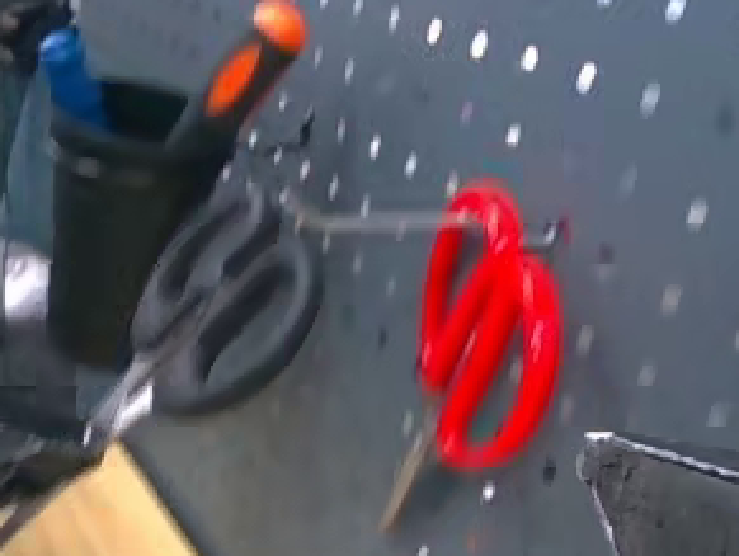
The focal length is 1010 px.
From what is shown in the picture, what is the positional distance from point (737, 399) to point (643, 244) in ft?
0.168

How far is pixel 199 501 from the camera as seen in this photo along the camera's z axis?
58.9 cm

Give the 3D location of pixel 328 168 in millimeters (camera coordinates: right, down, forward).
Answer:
(-19, -47, 440)

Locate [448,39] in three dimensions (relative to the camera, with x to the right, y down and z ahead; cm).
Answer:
(2.6, -8.4, 37.0)

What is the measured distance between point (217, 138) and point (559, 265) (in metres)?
0.148

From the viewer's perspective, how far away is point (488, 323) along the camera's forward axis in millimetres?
339

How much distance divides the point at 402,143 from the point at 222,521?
27.4 cm

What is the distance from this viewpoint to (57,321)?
44.9 cm

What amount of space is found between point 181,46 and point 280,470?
239 millimetres

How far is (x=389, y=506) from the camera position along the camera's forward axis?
422mm

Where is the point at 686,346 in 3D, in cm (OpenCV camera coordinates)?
(8.8, 2.0, 30.3)

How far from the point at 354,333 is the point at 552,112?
0.460 feet

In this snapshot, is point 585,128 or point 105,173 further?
point 105,173

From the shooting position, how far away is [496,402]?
14.00 inches

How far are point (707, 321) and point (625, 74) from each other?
7.4 cm

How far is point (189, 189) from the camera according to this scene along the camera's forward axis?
407 millimetres

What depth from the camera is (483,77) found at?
35.8 centimetres

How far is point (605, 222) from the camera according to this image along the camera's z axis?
1.054ft

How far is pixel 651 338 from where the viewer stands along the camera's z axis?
0.312m
